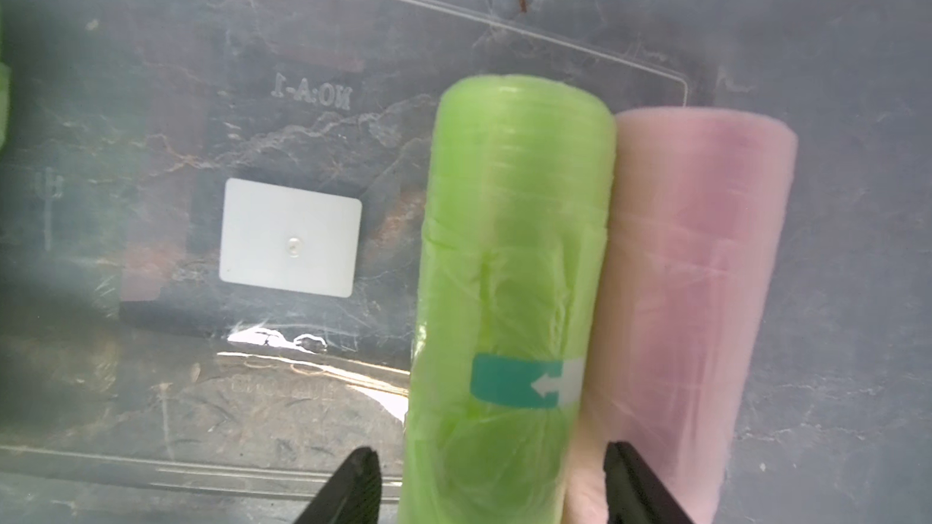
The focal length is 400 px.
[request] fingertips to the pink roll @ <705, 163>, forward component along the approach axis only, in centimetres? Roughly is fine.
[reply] Around 3 centimetres to go.
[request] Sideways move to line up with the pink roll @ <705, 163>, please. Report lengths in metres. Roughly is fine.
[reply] For the pink roll @ <705, 163>: 0.05 metres right.
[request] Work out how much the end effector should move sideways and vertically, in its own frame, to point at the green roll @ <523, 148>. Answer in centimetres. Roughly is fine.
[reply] Move the gripper 1 centimetre right and 7 centimetres up.
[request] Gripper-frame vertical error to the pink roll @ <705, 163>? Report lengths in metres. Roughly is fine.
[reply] For the arm to point straight at the pink roll @ <705, 163>, its up/down shift in the tool frame is 0.06 metres up.
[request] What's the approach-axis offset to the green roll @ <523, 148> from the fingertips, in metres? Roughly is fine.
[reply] 0.03 metres in the pointing direction.
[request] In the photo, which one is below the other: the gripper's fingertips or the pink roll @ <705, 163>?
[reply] The gripper's fingertips appear below the pink roll @ <705, 163> in the photo.
